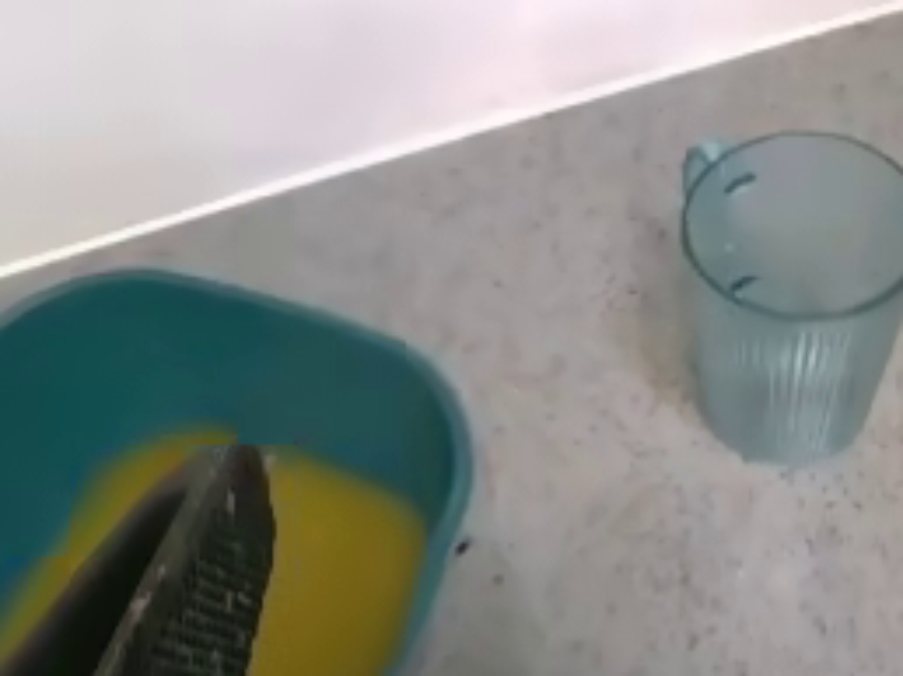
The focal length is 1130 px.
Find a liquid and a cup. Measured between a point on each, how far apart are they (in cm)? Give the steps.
Liquid: pixel (355, 537), depth: about 46.0 cm
Cup: pixel (806, 211), depth: about 41.8 cm
Gap across the image: about 21.4 cm
Depth gap = 46.0 - 41.8 = 4.2 cm
Straight-line distance = sqrt(gap across the image^2 + depth gap^2) = sqrt(21.4^2 + 4.2^2) = 21.8 cm
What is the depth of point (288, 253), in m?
0.537
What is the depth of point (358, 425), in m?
0.448
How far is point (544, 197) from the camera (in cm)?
54.0
